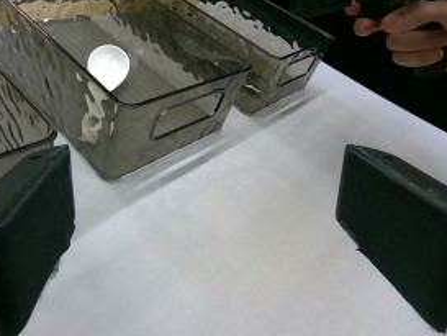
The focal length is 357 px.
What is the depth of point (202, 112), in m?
0.37
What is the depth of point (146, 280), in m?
0.23
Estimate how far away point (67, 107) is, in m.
0.28
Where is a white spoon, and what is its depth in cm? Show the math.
Pixel: (108, 66)
Endpoints: (94, 49), (125, 79)
Span in pixels = √((125 − 94)² + (79 − 49)²) = 43 px
Physical span ≈ 4.6 cm
Depth = focal length × physical span / span in pixels = 357 × 4.6 / 43 = 38.2 cm
